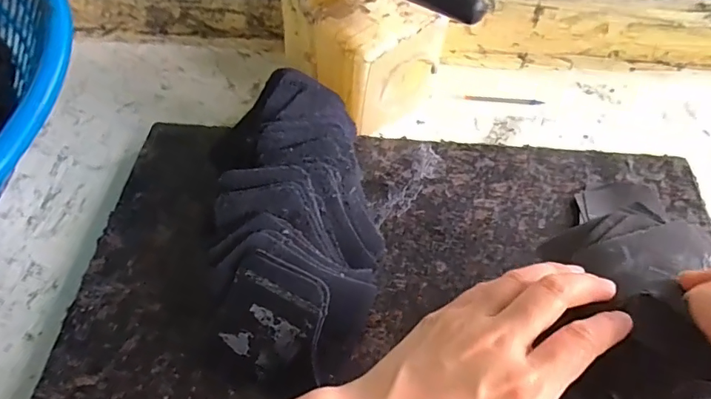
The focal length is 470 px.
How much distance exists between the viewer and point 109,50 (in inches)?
21.27

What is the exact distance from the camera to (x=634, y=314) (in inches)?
10.78

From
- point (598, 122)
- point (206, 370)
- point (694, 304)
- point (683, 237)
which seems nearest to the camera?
point (694, 304)

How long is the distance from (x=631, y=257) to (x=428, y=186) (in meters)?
0.174

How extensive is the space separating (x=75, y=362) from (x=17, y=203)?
7.53 inches

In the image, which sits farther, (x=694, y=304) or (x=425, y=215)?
(x=425, y=215)

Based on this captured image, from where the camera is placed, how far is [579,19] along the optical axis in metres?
0.498

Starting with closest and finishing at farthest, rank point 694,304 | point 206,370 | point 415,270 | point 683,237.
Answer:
point 694,304 → point 683,237 → point 206,370 → point 415,270

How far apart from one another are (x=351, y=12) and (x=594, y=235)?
259 mm

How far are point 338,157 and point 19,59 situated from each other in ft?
1.228

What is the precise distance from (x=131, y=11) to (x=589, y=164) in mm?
530

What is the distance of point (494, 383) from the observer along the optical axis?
0.225 meters

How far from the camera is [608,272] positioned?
11.17 inches

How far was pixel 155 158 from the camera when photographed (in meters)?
0.436

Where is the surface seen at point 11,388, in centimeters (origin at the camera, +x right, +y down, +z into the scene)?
(-25.8, 14.1, 35.9)

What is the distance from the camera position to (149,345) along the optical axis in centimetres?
34.9

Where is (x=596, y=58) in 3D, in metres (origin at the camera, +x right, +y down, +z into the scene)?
(0.273, -0.160, 0.533)

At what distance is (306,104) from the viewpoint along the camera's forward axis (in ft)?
1.196

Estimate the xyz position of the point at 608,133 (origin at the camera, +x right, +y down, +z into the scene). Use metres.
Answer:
(0.256, -0.067, 0.479)

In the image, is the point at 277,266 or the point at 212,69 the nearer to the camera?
the point at 277,266

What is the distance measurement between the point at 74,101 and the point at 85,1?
12.5 cm

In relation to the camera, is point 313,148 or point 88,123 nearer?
point 313,148

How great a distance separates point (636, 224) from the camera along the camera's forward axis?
295 mm
